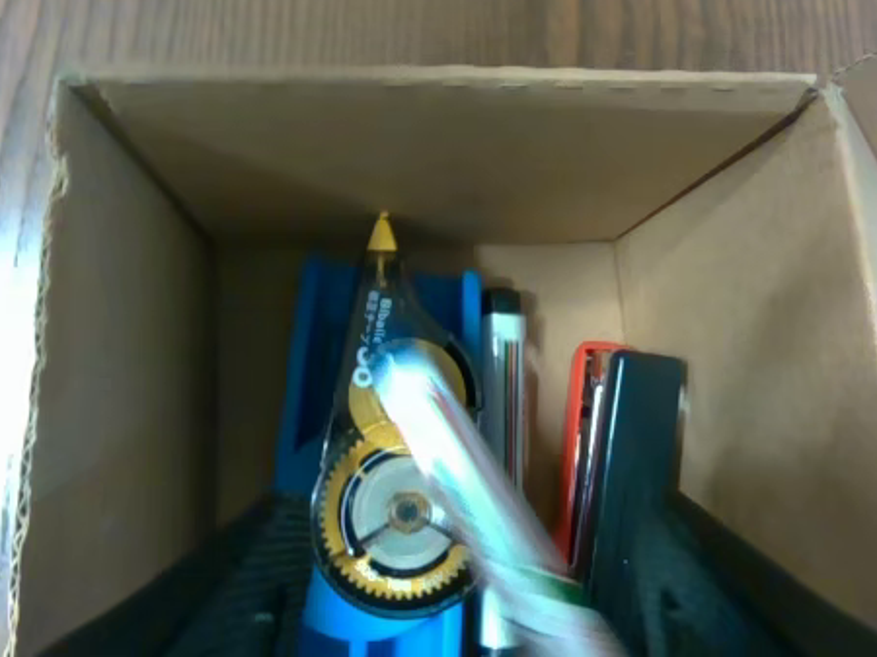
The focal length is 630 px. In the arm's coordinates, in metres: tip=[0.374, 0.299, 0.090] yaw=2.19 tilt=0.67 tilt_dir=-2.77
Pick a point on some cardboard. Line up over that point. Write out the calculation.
Cardboard: pixel (683, 199)
Spot straight below the gripper: (419, 500)
Gap right in the image ~ 0.070 m
Gap up in the image ~ 0.080 m
Image right, in the arm's axes = (cos(yaw), sin(yaw)) = (cos(2.19), sin(2.19)) = (-0.580, 0.814)
Image up, in the arm's axes = (-sin(yaw), cos(yaw)) = (-0.814, -0.580)
Move = gap right * image right + gap up * image up = 0.070 * (-0.580, 0.814) + 0.080 * (-0.814, -0.580) = (-0.106, 0.011) m
New position = tip + move = (0.374, 0.299) + (-0.106, 0.011) = (0.268, 0.310) m
Length of the move = sqrt((-0.106)**2 + 0.011**2) = 0.107 m
Lined up before the move (within 0.02 m)? 0.107 >= 0.02, so no
